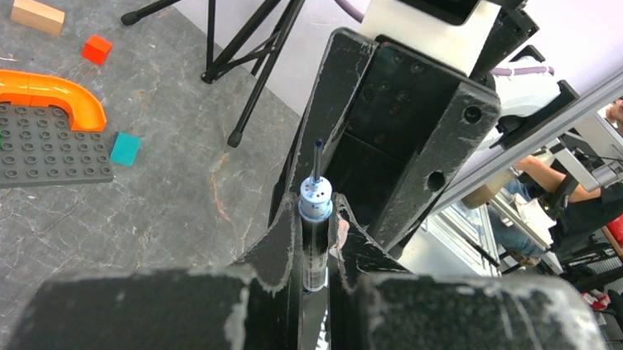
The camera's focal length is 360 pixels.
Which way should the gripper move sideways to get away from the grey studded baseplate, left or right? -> right
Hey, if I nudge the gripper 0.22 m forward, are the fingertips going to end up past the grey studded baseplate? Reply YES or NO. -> YES
